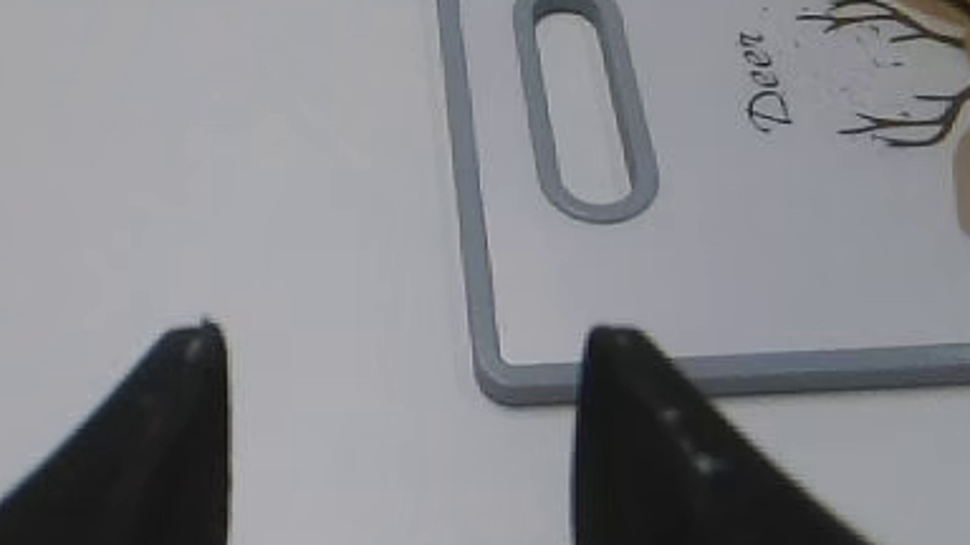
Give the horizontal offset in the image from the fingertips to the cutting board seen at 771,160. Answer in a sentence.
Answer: To line the gripper up with the cutting board seen at 771,160, it needs to move 12.9 cm right.
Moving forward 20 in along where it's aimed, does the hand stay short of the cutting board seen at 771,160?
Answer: nope
